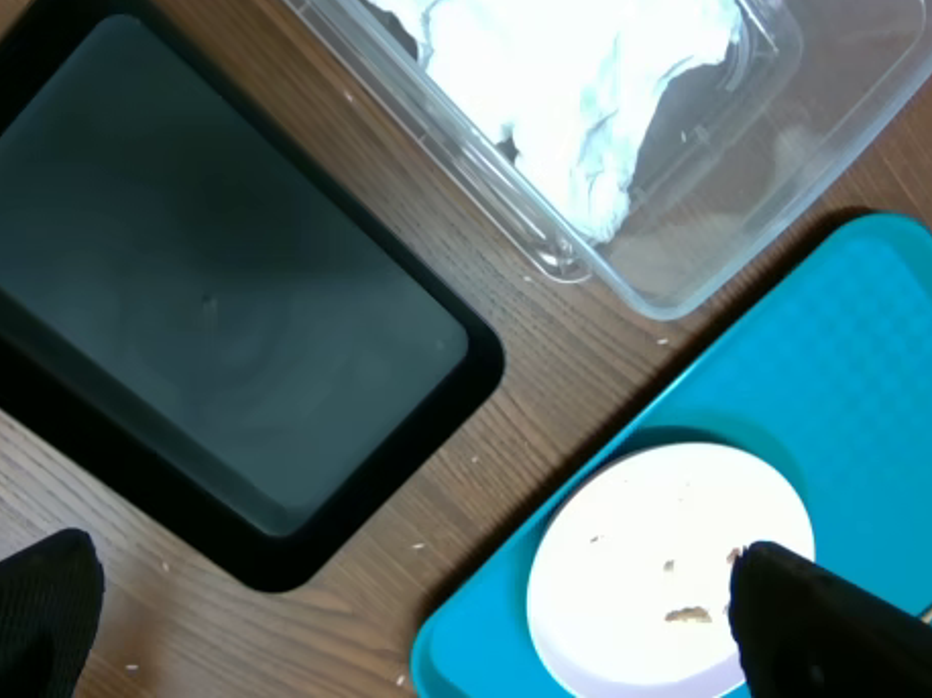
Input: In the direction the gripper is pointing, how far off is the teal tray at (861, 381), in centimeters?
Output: around 29.1 centimeters
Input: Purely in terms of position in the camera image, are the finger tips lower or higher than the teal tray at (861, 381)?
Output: lower
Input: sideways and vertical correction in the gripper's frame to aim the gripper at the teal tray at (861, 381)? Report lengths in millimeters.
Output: right: 280 millimeters, then down: 137 millimeters
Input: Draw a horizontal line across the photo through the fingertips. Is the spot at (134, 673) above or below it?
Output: below
